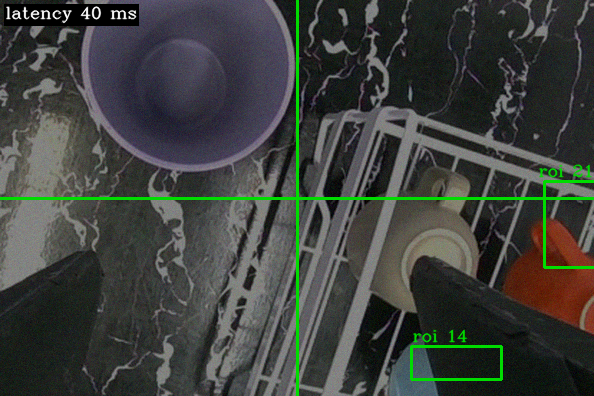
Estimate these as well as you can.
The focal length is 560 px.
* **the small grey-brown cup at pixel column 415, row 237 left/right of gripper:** right
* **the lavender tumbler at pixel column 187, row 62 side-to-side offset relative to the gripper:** 4.9 cm left
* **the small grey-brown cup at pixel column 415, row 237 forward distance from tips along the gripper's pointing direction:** 8.8 cm
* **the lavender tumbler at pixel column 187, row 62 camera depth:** 35.2 cm
